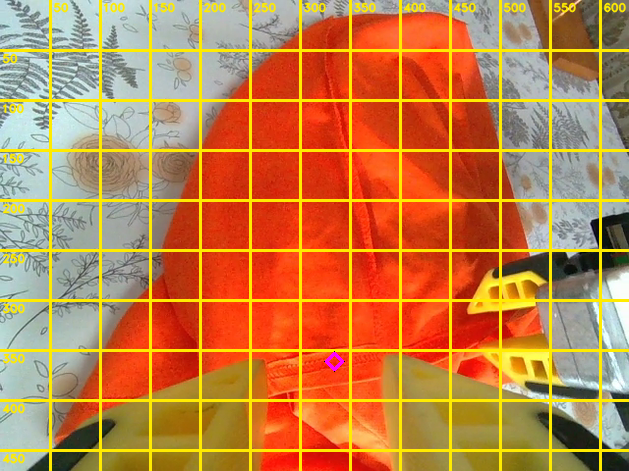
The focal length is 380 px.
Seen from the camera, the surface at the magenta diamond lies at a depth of 22.3 cm.
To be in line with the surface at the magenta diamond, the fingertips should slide 0.8 cm right.
